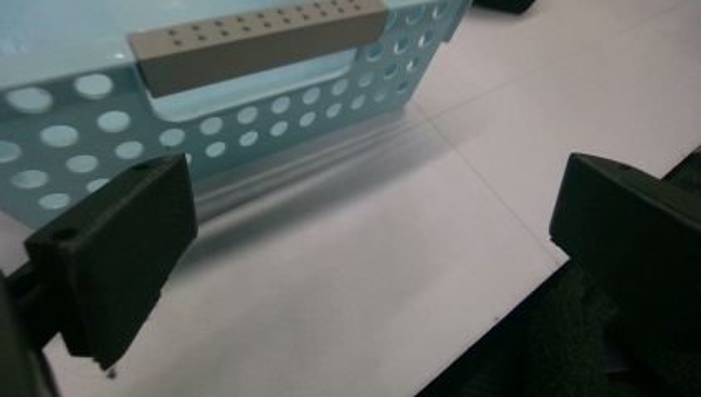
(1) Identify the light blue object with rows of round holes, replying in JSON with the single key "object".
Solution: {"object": "basket"}
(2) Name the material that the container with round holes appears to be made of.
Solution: Light blue plastic
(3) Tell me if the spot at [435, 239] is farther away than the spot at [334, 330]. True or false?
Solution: True.
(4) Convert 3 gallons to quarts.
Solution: 12 quarts
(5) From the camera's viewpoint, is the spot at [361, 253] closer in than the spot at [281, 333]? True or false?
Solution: False.
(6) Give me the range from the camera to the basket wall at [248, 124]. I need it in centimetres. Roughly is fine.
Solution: 15 centimetres.
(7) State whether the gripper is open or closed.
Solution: The gripper is open.
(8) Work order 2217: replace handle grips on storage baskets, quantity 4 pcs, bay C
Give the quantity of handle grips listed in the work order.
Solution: 4 pcs
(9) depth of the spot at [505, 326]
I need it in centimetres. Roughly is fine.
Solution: 17 centimetres.
